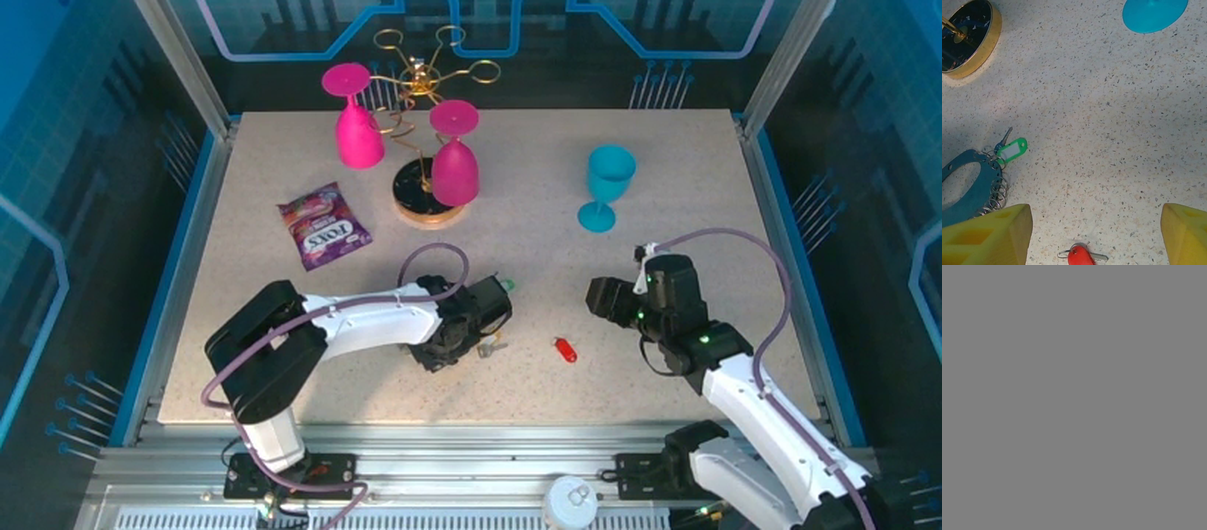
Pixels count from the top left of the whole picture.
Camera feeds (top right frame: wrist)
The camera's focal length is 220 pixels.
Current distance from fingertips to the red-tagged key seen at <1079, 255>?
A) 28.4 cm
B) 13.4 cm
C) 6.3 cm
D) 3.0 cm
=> B) 13.4 cm
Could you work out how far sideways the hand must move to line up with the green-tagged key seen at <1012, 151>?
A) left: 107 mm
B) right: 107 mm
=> A) left: 107 mm
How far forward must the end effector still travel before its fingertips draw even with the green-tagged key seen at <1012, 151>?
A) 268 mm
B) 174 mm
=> B) 174 mm
